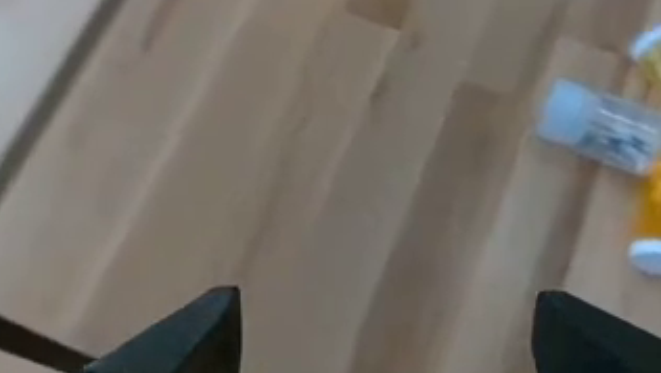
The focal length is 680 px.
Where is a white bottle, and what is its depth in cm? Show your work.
Pixel: (620, 133)
Edge pixels: (596, 158), (616, 96)
Size in the image = sqrt((616 - 596)^2 + (158 - 96)^2) = 65 px
Physical size: about 3.4 cm
Distance = focal length * physical size / size in the image = 680 * 3.4 / 65 = 35.6 cm
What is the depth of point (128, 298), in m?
0.355
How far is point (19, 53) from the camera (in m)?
0.232
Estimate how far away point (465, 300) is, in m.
0.347
